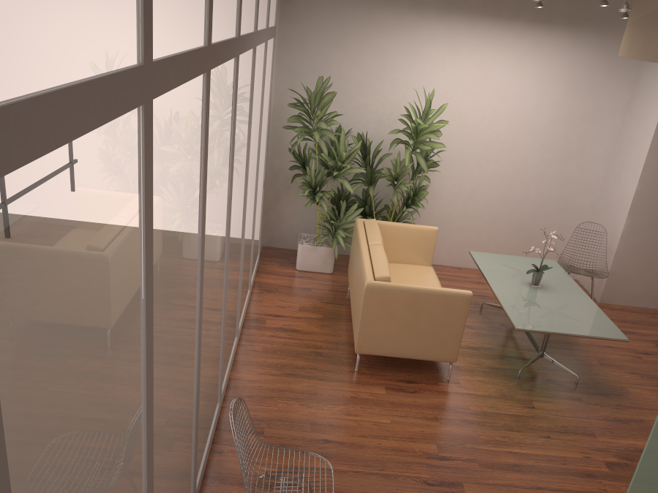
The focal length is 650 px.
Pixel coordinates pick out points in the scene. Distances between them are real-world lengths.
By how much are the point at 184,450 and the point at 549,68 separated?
6050 mm

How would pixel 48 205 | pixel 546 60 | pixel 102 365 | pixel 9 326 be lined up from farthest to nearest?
pixel 546 60
pixel 102 365
pixel 48 205
pixel 9 326

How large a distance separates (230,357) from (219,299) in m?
1.26

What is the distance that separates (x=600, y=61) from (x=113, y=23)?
273 inches

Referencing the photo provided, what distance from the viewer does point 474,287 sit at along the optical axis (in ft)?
24.5

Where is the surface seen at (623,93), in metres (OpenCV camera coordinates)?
(3.26, -1.68, 7.42)

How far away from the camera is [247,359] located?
5.29m

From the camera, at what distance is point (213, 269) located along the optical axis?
3.51m

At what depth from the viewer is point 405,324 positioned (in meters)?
5.18

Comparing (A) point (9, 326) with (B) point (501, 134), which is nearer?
(A) point (9, 326)

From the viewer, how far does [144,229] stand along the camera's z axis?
6.15ft

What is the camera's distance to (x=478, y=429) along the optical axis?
4.70 m

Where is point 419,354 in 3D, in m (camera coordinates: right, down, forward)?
(0.74, 0.89, 5.27)

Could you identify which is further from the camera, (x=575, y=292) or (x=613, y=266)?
(x=613, y=266)

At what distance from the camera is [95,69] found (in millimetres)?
1380

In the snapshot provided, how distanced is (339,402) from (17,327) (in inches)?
156

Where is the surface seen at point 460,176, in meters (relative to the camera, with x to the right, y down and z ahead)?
(1.54, -0.81, 7.72)

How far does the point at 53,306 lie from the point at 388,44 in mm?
6541

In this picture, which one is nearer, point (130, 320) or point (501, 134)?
point (130, 320)

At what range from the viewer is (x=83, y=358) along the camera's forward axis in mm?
1424

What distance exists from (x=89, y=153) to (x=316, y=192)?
567cm

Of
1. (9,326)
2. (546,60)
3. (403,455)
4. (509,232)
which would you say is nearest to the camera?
(9,326)

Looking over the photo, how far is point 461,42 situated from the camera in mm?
7245
